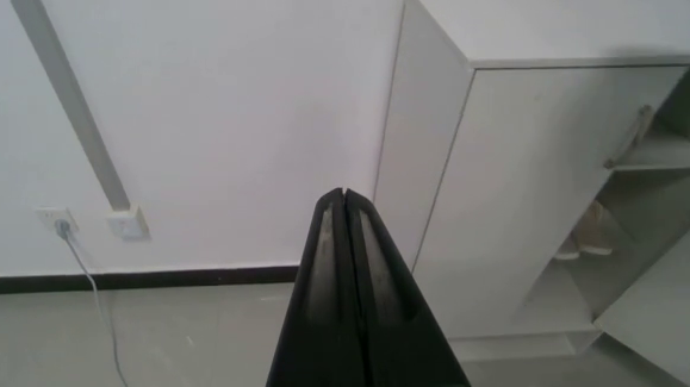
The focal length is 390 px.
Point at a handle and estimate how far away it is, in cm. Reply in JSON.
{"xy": [645, 114], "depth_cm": 42.0}
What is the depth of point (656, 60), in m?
0.374
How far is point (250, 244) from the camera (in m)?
0.935
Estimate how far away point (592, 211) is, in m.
0.756
